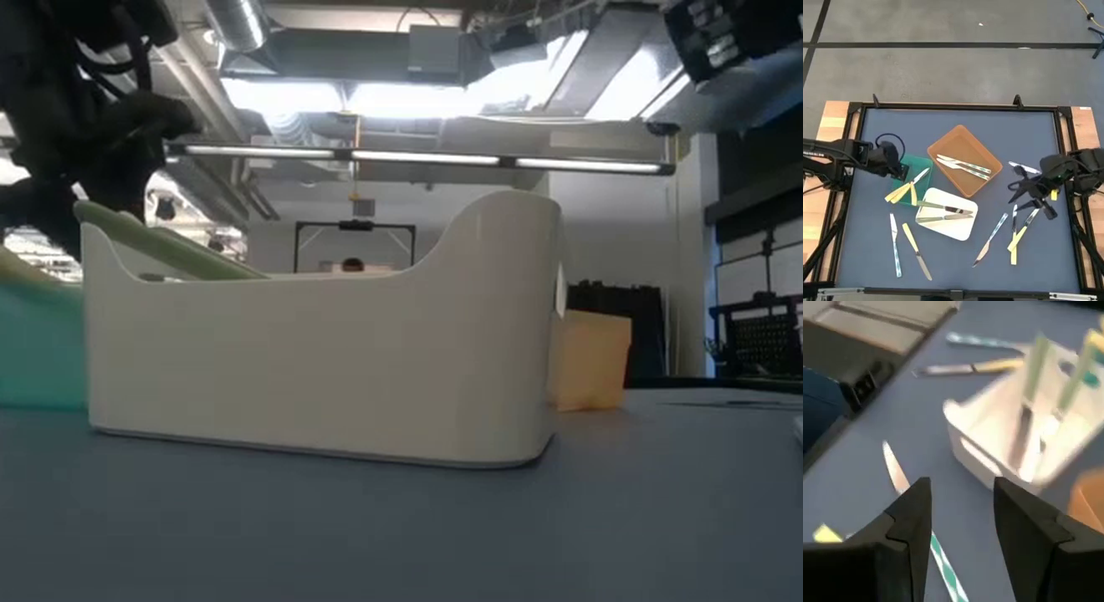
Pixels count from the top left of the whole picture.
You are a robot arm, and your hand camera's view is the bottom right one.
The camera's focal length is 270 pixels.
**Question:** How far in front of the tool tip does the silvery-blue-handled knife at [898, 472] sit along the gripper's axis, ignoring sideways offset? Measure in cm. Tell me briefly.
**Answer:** Roughly 22.3 centimeters.

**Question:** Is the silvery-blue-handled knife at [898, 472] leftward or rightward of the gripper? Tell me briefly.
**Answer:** That's left.

